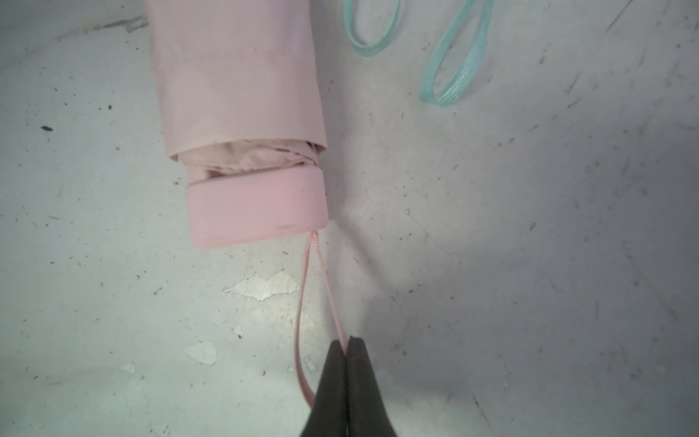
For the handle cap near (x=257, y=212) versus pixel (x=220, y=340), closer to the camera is the handle cap near (x=257, y=212).
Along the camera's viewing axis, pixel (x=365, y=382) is 0.071 m out.
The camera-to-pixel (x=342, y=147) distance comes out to 0.117 m.
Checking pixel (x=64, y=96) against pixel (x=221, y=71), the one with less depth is pixel (x=221, y=71).
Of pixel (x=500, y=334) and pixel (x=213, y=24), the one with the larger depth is pixel (x=500, y=334).
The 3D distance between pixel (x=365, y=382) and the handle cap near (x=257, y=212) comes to 0.062 m.
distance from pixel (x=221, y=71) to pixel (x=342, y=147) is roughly 0.055 m
